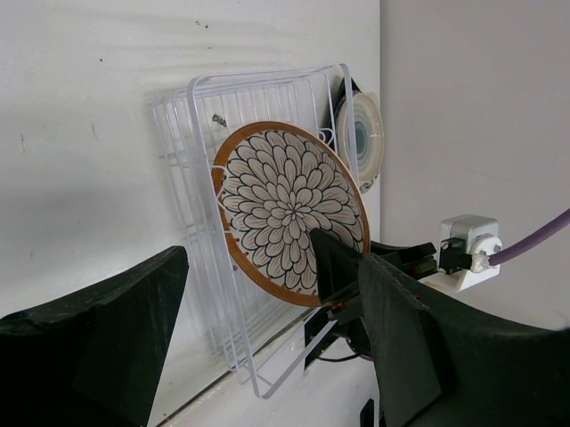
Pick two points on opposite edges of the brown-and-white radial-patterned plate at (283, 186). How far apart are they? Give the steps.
Physical size ≈ 15.7 cm
Edges: (236, 262), (334, 153)
Size in pixels = √((334 − 236)² + (262 − 153)²) = 147 px
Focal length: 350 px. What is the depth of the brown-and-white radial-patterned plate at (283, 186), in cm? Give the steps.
Distance = focal length × physical size ÷ size in pixels = 350 × 15.7 ÷ 147 = 37.4 cm
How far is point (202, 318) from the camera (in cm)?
50.3
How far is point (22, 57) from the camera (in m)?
0.306
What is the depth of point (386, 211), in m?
0.973
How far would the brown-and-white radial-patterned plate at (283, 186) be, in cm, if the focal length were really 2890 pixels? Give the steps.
Distance = focal length × physical size ÷ size in pixels = 2890 × 15.7 ÷ 147 = 308.7 cm
